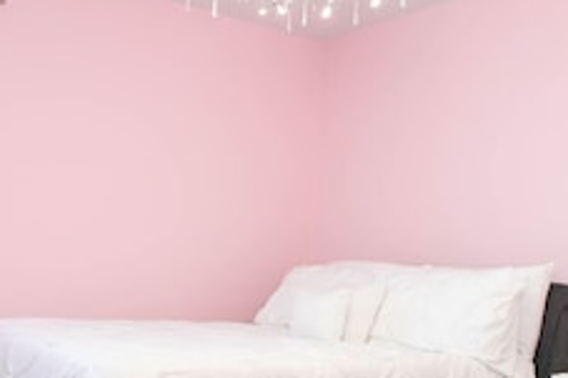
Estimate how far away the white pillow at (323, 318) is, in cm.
353.7
